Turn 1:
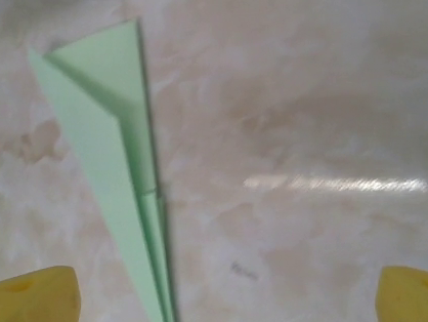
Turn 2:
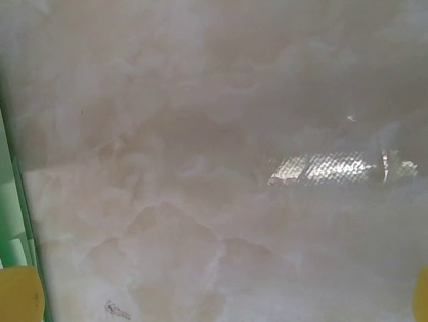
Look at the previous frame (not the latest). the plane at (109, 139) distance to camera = 234 millimetres.
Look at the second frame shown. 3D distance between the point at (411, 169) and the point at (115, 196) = 117 millimetres.
